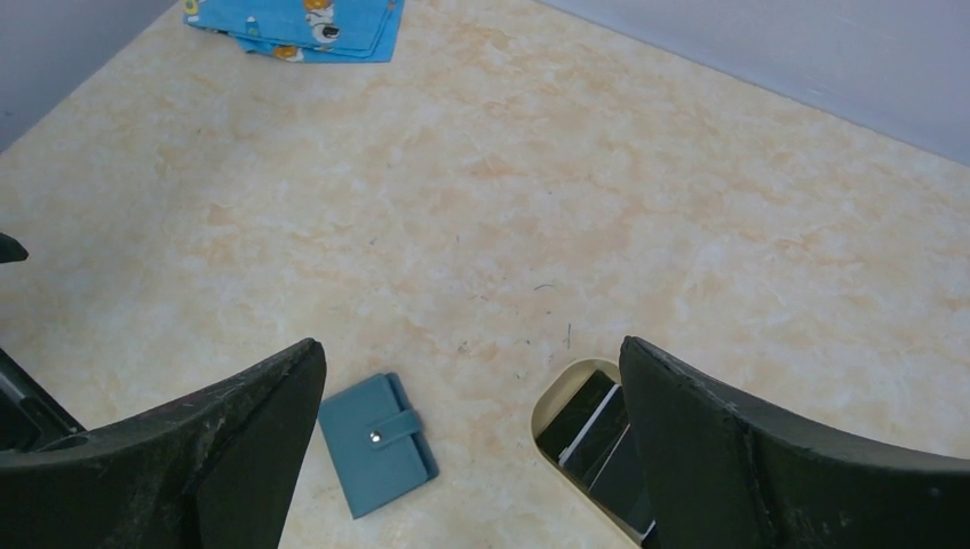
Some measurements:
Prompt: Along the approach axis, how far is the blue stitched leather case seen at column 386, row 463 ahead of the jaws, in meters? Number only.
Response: 0.070

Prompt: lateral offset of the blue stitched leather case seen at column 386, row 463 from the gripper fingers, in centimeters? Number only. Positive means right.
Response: -8.1

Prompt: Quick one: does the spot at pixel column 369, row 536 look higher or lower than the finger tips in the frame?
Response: lower

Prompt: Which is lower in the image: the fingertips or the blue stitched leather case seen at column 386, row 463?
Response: the blue stitched leather case seen at column 386, row 463

